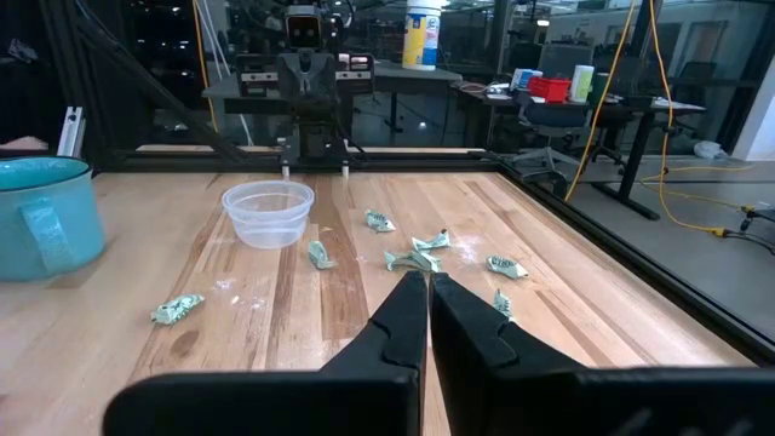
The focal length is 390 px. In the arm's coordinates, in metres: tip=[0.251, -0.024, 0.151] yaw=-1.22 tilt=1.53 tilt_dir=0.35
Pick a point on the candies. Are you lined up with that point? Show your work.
Candies: at (418, 253)
Going straight down, the gripper lands: below the image
Offset right in the image ≈ 0.026 m
Offset up in the image ≈ 0.306 m
Image right, in the arm's axes = (cos(yaw), sin(yaw)) = (cos(-1.22), sin(-1.22)) = (0.344, -0.939)
Image up, in the arm's axes = (-sin(yaw), cos(yaw)) = (0.939, 0.344)
Move = offset right · image right + offset up · image up = 0.026 · (0.344, -0.939) + 0.306 · (0.939, 0.344) = (0.296, 0.081) m
Goal = tip + move = (0.251, -0.024) + (0.296, 0.081) = (0.547, 0.057) m
Length of the move = √(0.296² + 0.081²) = 0.307 m
Lined up (within 0.02 m)? 0.307 ≥ 0.02, so no
